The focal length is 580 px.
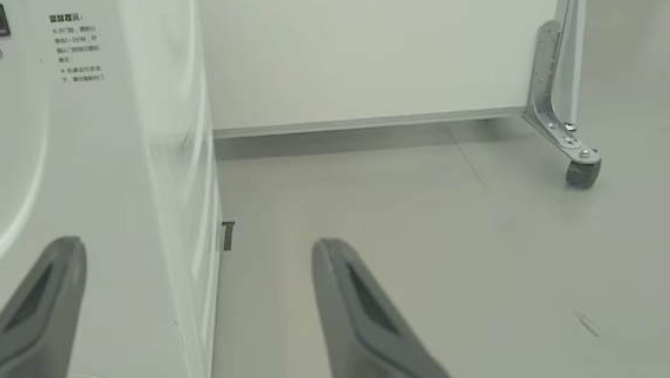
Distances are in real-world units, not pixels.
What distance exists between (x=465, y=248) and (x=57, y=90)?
0.726 m

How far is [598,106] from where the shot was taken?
4.809 ft

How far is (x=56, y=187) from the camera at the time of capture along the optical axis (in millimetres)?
400

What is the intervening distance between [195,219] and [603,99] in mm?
1168

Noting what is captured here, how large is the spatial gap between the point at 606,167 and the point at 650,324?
17.53 inches

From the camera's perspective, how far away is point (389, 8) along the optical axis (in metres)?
1.151

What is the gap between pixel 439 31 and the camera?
1.187 metres

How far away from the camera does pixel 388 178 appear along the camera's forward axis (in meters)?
1.189

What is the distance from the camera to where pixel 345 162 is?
1257 millimetres

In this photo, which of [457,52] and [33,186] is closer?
[33,186]

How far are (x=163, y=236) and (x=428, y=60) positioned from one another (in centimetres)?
86.8

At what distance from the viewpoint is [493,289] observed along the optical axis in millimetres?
873

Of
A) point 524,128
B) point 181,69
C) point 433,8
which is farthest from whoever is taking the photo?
point 524,128

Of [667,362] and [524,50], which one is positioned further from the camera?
[524,50]

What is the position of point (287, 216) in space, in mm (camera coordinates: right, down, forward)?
(-88, 49, 1062)

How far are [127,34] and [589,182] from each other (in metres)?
0.943

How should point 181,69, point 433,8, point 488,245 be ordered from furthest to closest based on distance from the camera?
1. point 433,8
2. point 488,245
3. point 181,69

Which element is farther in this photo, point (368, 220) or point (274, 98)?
point (274, 98)

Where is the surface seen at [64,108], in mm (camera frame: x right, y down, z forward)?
(-183, -58, 373)

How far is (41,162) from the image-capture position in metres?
0.390

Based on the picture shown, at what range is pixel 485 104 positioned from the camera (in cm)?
127.2

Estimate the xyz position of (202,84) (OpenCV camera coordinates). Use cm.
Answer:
(-18.1, -14.5, 79.2)
